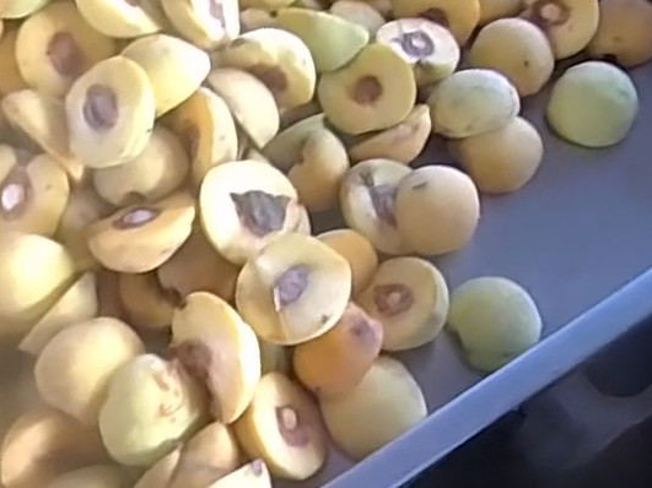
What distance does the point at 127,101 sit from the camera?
44.2 centimetres

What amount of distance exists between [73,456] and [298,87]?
0.263 m

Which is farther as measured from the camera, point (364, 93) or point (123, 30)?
point (364, 93)

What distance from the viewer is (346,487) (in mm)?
414

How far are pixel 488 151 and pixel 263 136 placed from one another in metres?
0.156

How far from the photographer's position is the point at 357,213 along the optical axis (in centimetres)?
51.4

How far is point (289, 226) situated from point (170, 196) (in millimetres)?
74

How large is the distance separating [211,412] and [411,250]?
174 mm

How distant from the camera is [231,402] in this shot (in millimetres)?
426

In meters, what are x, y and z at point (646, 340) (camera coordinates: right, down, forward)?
(0.232, 0.070, 0.600)

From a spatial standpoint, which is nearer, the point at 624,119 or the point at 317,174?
the point at 317,174

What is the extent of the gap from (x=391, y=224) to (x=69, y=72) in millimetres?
224

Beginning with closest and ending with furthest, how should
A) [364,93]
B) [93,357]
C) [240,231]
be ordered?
[93,357] < [240,231] < [364,93]

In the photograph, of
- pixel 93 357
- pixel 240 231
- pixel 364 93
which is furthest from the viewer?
pixel 364 93

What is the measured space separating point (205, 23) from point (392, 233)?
0.579 feet

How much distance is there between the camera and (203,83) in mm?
489

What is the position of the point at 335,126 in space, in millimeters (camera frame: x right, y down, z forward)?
(7, -79, 548)

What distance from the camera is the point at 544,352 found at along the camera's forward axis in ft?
1.476

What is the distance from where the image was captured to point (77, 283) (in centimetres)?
46.6

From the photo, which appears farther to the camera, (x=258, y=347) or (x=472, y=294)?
(x=472, y=294)

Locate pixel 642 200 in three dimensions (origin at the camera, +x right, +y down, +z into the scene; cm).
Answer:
(26.5, -3.7, 69.2)

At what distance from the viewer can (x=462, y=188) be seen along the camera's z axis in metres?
0.519

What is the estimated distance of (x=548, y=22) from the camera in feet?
1.974
